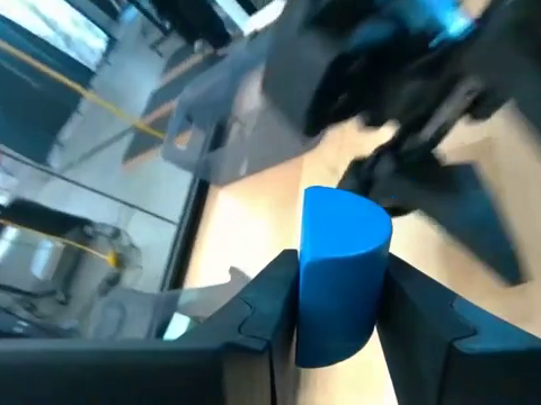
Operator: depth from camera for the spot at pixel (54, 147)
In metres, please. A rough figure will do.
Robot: Around 4.15 metres.
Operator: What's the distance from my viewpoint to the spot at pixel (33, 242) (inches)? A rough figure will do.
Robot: Around 110 inches.
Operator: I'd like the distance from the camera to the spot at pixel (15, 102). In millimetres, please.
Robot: Around 3989 millimetres.
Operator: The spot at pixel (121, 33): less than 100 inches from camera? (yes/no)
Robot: No.
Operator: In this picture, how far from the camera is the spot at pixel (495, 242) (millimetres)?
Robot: Around 148 millimetres.
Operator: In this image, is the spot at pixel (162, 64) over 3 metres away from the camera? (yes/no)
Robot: Yes.
